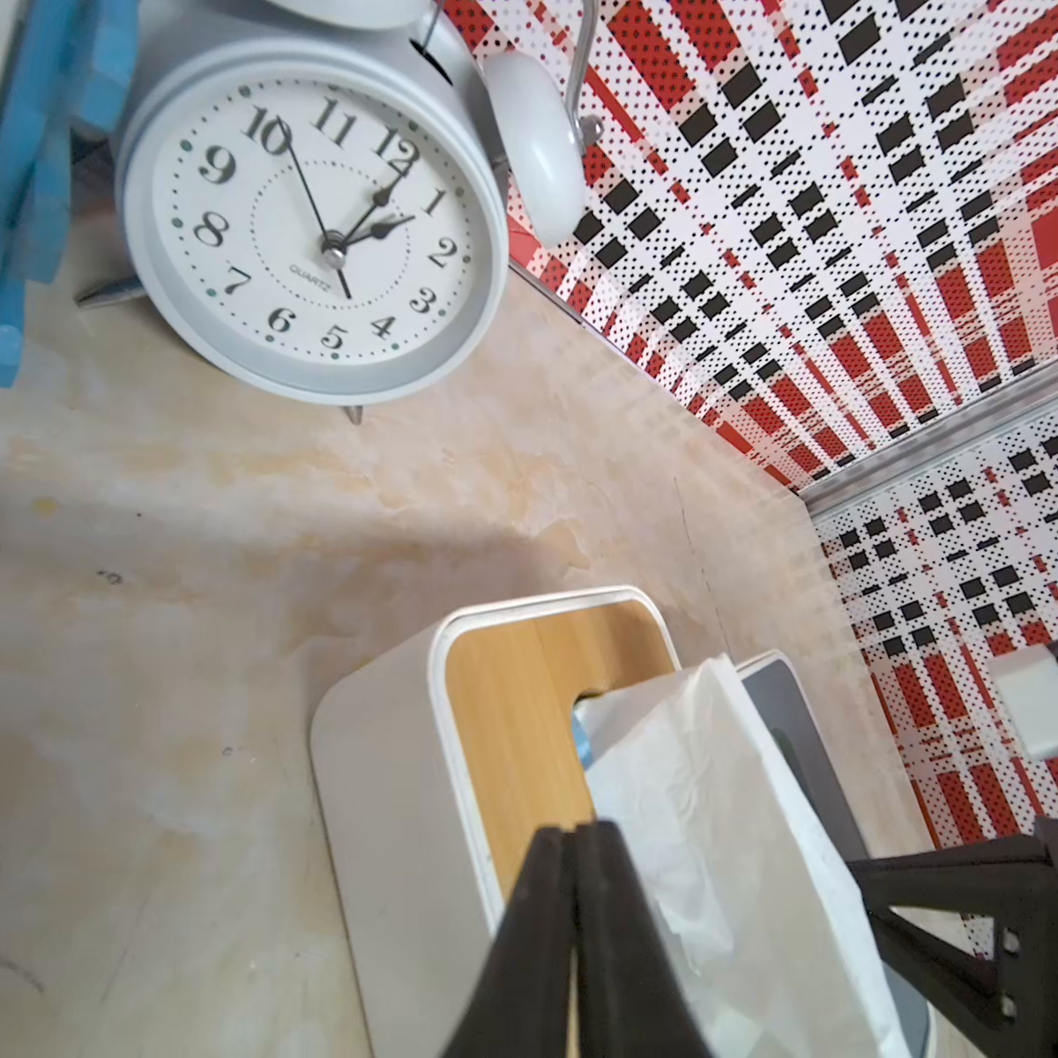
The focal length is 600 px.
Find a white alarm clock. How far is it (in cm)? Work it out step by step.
Pixel: (309, 182)
Endpoints: (119, 208), (583, 197)
Size in pixels = sqrt((583 - 119)**2 + (208 - 197)**2) = 464 px
True size ~ 12.1 cm
Distance = focal length * true size / size in pixels = 600 * 12.1 / 464 = 15.6 cm
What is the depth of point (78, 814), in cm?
13.3
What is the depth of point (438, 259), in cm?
19.1
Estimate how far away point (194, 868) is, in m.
0.145
